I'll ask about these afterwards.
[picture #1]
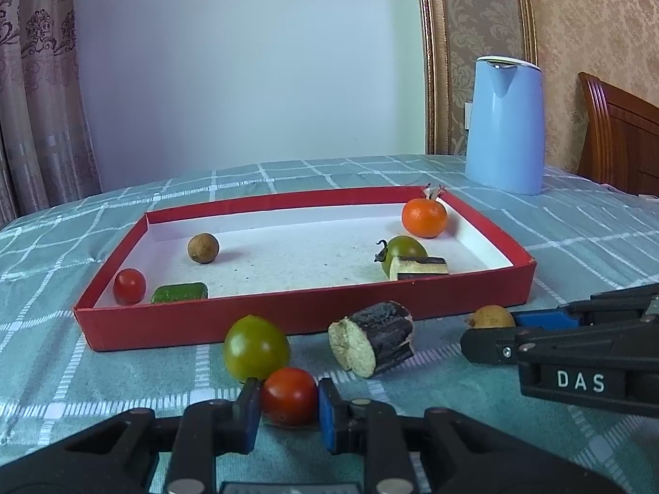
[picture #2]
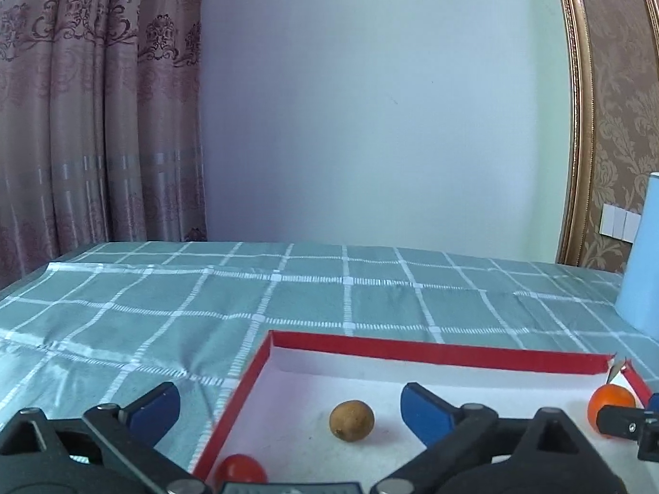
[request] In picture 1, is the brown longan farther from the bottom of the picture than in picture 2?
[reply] yes
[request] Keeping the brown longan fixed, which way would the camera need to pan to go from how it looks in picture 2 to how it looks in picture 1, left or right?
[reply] right
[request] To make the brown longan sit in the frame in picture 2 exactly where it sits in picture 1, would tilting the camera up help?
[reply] no
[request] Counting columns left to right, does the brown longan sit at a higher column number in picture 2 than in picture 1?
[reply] yes
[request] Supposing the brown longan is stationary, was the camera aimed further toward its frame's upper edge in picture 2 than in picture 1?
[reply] yes
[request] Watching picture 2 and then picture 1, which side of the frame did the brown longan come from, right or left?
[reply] right
